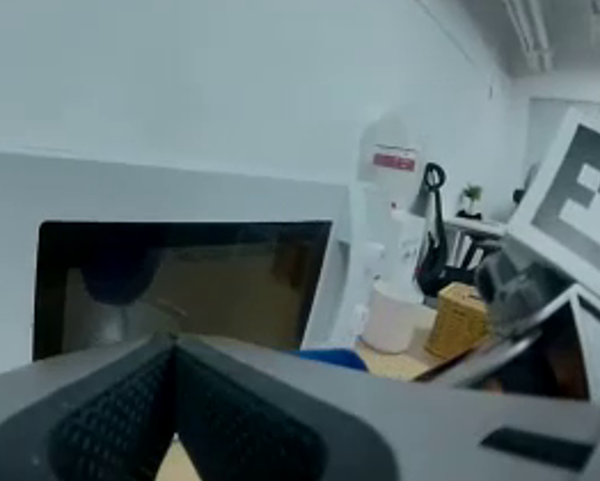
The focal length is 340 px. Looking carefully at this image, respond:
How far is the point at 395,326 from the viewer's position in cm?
59.0

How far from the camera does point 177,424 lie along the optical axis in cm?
10.7

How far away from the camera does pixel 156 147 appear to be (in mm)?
961

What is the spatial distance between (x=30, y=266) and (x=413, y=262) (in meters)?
2.02

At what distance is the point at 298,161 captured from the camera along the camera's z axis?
149.0cm

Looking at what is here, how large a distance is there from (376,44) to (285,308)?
1893 millimetres

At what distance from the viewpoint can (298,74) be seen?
1.37 m

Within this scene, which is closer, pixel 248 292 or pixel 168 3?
pixel 248 292

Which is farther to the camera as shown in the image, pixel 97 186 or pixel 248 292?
pixel 248 292

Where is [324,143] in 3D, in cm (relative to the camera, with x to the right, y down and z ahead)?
(12.2, -43.8, 159.6)

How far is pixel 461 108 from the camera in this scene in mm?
3101

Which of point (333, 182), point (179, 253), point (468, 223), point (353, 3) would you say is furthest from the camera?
point (468, 223)

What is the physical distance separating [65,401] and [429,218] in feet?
9.48

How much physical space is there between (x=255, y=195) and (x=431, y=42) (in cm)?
275.0

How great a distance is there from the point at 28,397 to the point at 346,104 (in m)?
1.78

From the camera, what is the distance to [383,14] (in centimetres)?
181.8

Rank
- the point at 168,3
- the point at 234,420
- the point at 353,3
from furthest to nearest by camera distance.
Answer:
the point at 353,3
the point at 168,3
the point at 234,420

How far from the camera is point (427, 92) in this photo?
2.42 m

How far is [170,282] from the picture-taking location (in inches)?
9.17

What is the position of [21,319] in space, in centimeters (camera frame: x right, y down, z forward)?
(-15.3, 5.5, 15.8)

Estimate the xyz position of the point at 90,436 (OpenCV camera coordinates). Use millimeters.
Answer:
(-43, 48, 67)

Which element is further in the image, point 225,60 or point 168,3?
point 225,60

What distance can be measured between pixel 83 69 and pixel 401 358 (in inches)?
38.31
